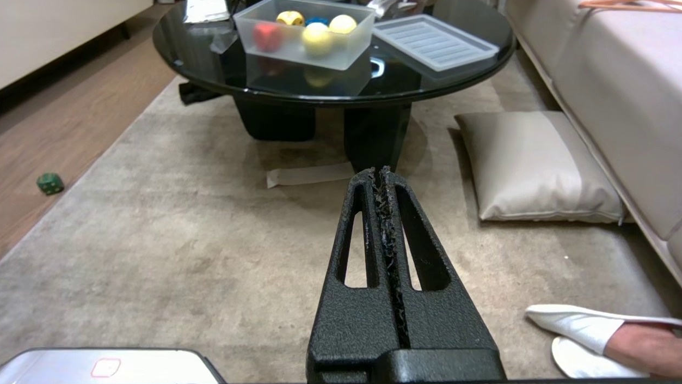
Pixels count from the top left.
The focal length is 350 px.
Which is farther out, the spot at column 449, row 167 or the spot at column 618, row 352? spot at column 449, row 167
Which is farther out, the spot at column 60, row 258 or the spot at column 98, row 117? spot at column 98, row 117
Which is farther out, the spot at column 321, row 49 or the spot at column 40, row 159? spot at column 40, row 159
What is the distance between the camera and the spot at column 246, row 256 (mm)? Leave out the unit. 884
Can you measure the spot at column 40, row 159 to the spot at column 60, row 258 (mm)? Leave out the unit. 495
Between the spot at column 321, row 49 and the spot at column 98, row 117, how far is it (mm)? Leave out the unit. 1111
